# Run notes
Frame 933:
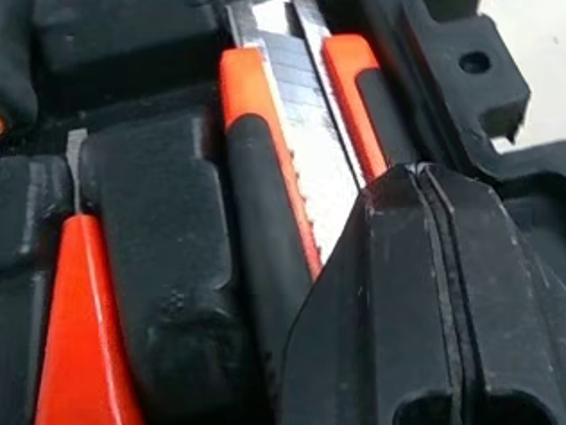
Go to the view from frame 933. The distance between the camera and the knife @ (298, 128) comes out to 11.7 cm.
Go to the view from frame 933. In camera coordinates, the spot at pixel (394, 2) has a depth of 12.7 cm.
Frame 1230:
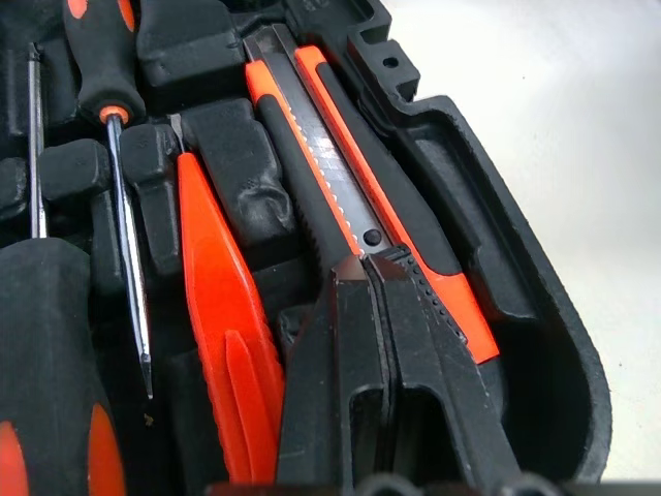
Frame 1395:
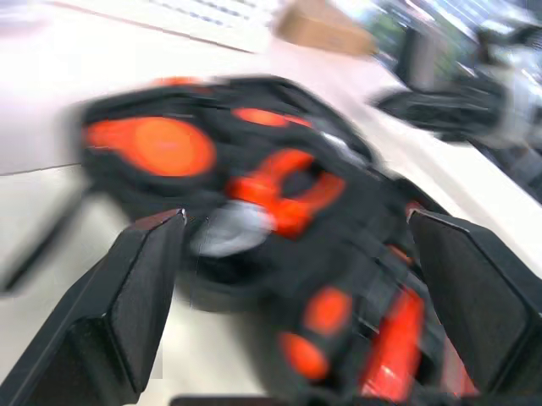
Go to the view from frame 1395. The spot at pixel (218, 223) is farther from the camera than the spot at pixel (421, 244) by 8.0 cm.
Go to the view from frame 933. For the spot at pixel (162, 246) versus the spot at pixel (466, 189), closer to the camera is the spot at pixel (466, 189).
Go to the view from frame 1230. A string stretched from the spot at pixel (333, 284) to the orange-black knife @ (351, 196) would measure 4.0 cm.
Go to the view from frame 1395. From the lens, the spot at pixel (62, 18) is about 27.1 cm away.
